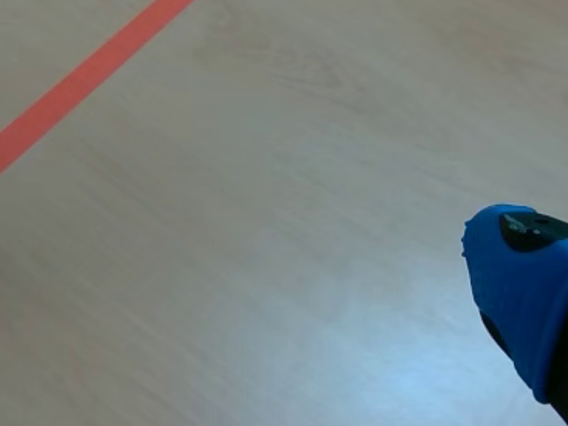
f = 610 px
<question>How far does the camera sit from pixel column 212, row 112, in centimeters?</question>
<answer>From the lens, pixel column 212, row 112 is about 37.2 cm away.</answer>
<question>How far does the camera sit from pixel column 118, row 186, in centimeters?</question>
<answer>From the lens, pixel column 118, row 186 is about 33.6 cm away.</answer>
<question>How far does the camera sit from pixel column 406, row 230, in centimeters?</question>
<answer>From the lens, pixel column 406, row 230 is about 35.1 cm away.</answer>
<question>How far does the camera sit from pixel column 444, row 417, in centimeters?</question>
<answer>From the lens, pixel column 444, row 417 is about 29.9 cm away.</answer>
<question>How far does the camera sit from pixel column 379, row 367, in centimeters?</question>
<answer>From the lens, pixel column 379, row 367 is about 30.6 cm away.</answer>
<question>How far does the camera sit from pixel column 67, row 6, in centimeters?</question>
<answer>From the lens, pixel column 67, row 6 is about 39.7 cm away.</answer>
